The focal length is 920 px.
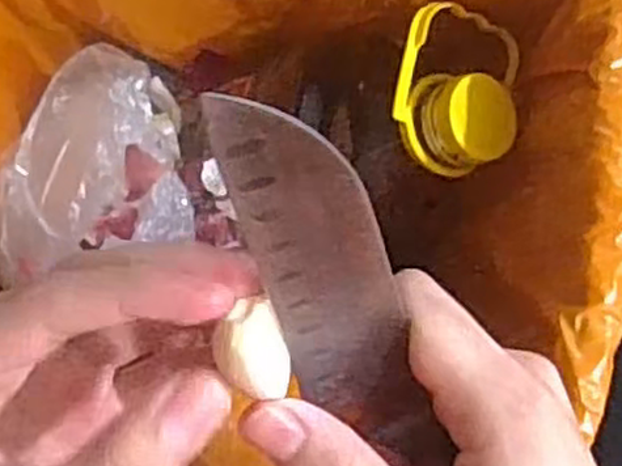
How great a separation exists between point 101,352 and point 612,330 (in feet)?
0.896

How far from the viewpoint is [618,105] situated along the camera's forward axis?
447 mm

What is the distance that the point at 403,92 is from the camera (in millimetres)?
519

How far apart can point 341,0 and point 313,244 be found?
0.379 m

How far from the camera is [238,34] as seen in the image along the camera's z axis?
25.37 inches

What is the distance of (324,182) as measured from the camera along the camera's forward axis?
20.2cm

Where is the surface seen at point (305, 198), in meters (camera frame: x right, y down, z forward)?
(-0.001, -0.008, 0.204)

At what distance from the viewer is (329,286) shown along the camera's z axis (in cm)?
22.4

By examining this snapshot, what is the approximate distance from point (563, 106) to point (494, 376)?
0.278m

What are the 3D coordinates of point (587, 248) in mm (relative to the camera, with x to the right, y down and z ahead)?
(131, 7, 443)

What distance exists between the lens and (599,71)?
0.452 meters

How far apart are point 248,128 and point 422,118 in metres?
0.346

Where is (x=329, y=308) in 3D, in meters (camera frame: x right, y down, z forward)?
(0.004, 0.018, 0.229)

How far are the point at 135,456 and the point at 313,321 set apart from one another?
0.053m

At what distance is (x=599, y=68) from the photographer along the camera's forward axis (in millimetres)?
452

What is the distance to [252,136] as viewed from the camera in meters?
0.188

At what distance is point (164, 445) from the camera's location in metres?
0.219
